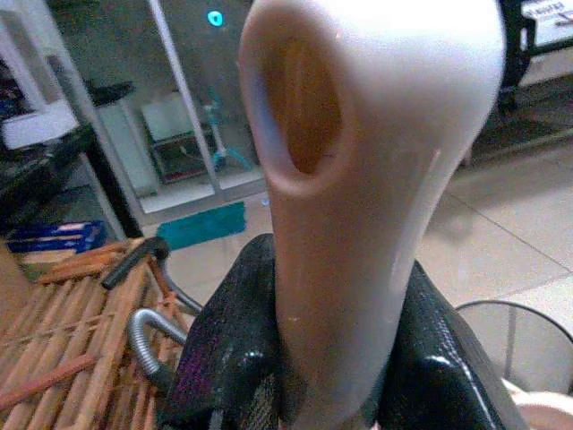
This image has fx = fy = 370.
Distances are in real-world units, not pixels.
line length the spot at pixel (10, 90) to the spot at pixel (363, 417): 1.497 m.
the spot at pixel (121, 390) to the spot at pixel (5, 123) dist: 0.956 m.
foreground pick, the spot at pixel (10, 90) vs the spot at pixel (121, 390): The spot at pixel (121, 390).
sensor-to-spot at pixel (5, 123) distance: 1.156 m.
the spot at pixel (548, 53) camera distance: 0.873 m.
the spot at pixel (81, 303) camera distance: 0.776 m.
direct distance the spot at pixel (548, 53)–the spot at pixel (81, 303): 1.232 m.
